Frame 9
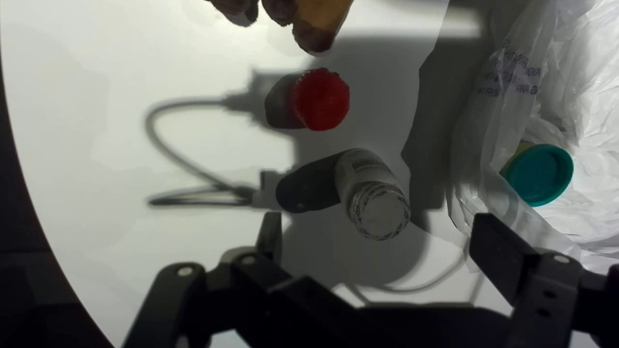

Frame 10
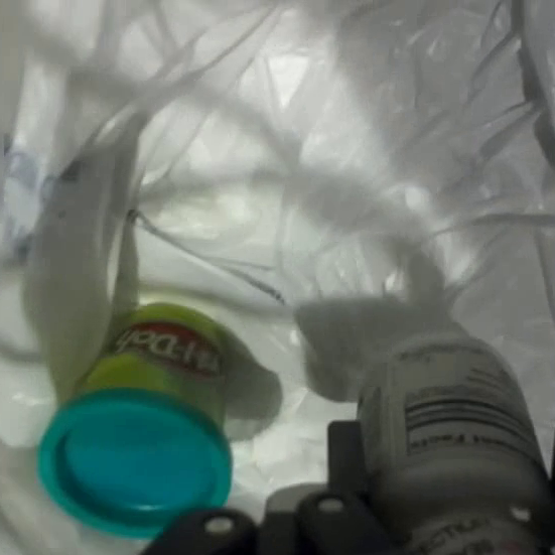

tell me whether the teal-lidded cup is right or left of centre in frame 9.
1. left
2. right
2
